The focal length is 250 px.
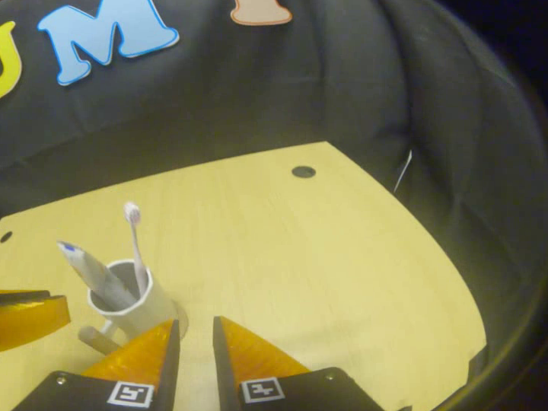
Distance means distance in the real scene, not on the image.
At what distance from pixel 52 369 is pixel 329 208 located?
21.79 inches

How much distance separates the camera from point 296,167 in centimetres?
57.6

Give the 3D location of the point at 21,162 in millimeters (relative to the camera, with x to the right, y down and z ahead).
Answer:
(-732, -172, 429)

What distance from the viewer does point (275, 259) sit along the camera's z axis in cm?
36.6

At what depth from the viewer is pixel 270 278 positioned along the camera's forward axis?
337mm

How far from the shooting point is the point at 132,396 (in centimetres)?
4.8

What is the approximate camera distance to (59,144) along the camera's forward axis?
458 mm

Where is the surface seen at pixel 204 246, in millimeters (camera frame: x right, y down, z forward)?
(-114, 77, 389)

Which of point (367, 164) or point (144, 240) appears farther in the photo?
point (367, 164)

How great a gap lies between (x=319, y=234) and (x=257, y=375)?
335mm

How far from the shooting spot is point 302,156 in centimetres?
62.2

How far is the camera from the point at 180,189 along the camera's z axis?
534 mm

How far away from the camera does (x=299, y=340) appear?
25.7 cm

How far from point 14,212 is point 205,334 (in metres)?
0.855

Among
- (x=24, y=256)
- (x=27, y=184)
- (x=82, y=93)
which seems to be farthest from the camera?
(x=27, y=184)

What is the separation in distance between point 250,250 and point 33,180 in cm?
71.5

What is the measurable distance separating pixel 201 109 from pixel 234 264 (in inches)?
16.35

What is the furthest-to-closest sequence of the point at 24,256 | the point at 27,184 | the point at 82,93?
the point at 27,184, the point at 82,93, the point at 24,256

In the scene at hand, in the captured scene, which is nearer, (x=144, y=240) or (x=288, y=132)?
(x=144, y=240)

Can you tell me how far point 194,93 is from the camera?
0.499 metres

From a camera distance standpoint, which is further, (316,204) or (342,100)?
(342,100)

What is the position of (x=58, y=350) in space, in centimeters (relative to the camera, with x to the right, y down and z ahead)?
(-28.3, 24.5, 18.6)

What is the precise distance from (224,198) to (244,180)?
76 millimetres
